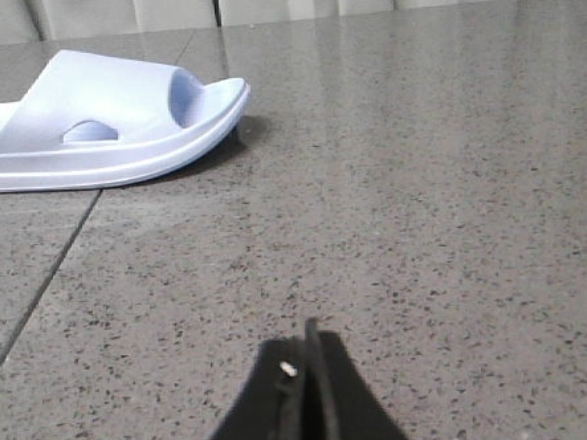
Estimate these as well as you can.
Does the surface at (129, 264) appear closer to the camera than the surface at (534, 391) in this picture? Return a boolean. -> false
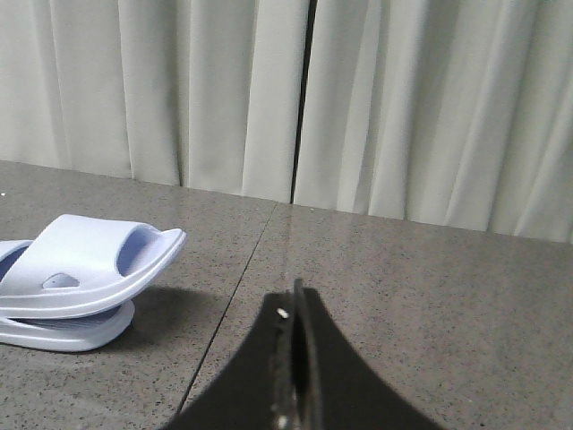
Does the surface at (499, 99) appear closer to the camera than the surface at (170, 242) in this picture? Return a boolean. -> false
